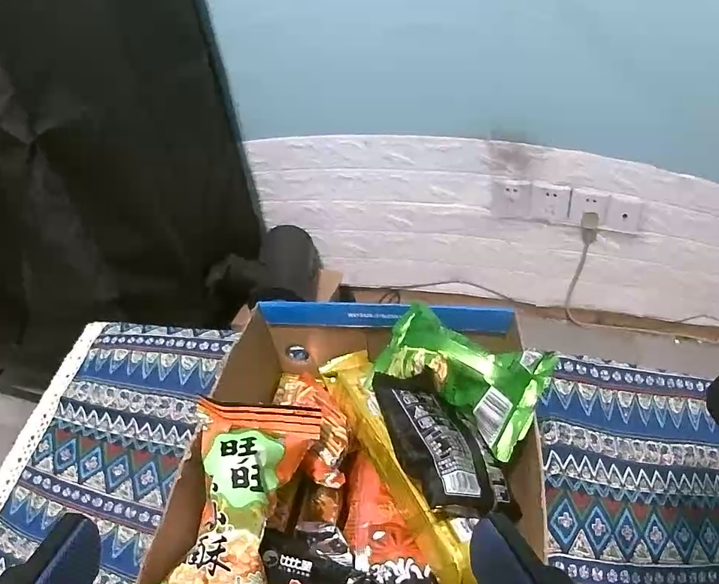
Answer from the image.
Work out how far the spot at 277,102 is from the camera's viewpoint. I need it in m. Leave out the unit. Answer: 0.861
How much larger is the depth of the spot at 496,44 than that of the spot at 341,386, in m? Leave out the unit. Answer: 0.369
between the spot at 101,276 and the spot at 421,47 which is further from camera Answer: spot at 421,47
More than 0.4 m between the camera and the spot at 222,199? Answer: yes
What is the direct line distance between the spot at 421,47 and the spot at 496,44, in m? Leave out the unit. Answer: 0.134
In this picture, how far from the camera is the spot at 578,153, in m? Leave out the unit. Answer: 0.811
